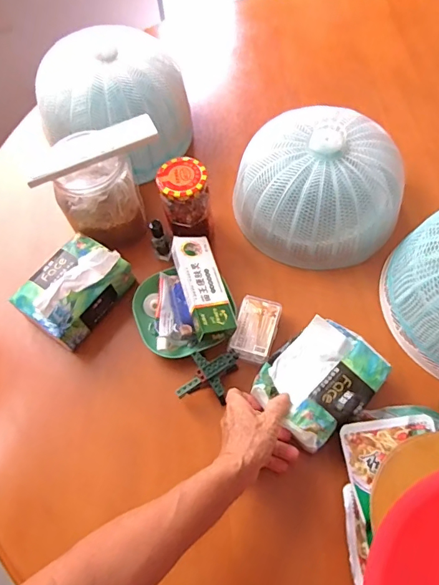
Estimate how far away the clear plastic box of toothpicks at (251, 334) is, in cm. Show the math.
Endpoints: (265, 299), (246, 361)
True size ≈ 8.4 cm
Size in the image = √((265 − 246)² + (361 − 299)²) = 65 px
Focal length ≈ 450 px
Distance = focal length × true size ÷ size in the image = 450 × 8.4 ÷ 65 = 58.2 cm
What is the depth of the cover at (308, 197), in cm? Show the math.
Endpoints: (233, 189), (404, 189)
True size ≈ 24.4 cm
Size in the image = 404 − 233 = 171 px
Distance = focal length × true size ÷ size in the image = 450 × 24.4 ÷ 171 = 64.2 cm
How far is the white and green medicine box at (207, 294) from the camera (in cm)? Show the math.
Endpoints: (188, 237), (218, 332)
True size ≈ 13.0 cm
Size in the image = √((218 − 188)² + (332 − 237)²) = 100 px
Distance = focal length × true size ÷ size in the image = 450 × 13.0 ÷ 100 = 58.5 cm
